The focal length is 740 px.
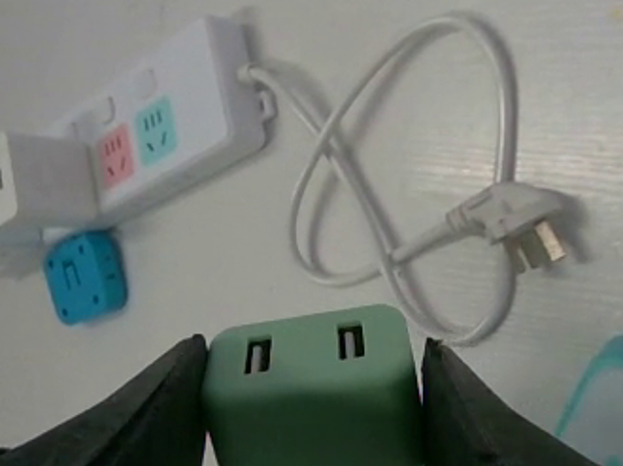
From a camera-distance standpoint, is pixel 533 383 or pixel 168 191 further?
pixel 168 191

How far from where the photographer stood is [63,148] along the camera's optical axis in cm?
47.5

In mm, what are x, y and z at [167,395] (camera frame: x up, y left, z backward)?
(-25, 22, -113)

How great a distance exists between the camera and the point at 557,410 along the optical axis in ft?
1.031

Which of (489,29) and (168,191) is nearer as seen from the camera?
(489,29)

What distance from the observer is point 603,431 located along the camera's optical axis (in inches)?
10.08

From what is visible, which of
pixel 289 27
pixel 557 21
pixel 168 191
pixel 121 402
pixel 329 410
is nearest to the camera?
pixel 121 402

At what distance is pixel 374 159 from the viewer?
380mm

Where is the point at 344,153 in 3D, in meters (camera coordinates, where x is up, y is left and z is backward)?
(0.041, -0.018, -0.392)

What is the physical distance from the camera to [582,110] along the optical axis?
31.1 centimetres

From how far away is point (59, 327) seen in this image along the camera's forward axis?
563 mm

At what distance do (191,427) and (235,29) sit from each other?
341 millimetres

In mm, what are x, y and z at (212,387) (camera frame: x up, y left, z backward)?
(-28, 18, -134)

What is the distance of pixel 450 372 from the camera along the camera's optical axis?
12.3 centimetres

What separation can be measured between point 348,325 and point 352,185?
0.241 meters

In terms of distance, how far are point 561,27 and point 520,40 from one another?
0.019m

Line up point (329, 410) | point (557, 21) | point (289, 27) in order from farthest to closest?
point (289, 27) > point (557, 21) > point (329, 410)

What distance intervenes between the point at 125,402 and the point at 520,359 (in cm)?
25.1

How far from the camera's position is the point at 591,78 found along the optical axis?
30.8 centimetres

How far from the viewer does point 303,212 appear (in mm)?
411

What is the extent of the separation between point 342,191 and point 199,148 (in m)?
0.088

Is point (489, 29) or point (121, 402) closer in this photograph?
point (121, 402)

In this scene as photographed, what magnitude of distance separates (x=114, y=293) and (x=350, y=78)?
0.225 metres
